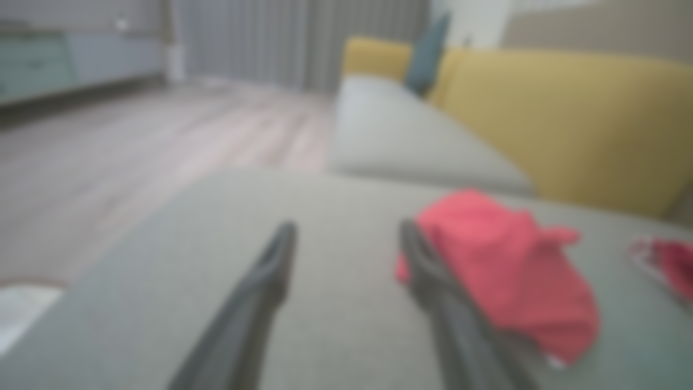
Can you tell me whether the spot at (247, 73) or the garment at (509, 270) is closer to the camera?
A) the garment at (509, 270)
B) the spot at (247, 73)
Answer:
A)
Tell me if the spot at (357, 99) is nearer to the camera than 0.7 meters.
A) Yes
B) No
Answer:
B)
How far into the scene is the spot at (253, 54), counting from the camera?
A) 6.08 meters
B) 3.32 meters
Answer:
B)
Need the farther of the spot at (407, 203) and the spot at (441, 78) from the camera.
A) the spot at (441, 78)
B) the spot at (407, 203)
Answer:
A)
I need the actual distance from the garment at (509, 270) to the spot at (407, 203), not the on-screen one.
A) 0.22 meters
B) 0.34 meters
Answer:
A)
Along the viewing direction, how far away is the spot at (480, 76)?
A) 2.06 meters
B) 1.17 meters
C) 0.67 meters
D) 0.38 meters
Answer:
B)
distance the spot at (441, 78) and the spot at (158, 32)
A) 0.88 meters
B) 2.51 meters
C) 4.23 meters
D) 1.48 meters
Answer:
B)
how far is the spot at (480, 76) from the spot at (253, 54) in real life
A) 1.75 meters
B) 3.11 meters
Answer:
B)
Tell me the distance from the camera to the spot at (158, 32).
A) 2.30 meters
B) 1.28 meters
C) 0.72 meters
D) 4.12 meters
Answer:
A)
